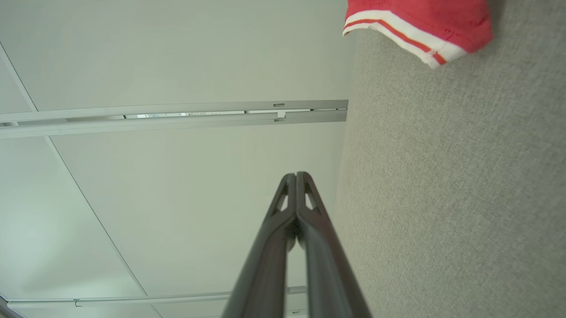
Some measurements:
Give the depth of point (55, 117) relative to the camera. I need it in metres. 0.736 m
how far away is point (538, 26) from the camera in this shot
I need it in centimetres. 10.6 cm
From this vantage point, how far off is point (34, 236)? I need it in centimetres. 95.2 cm
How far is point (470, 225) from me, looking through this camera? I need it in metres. 0.153 m
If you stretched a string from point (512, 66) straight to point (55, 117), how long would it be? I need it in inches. 40.9 in
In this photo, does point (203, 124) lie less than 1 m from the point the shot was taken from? yes
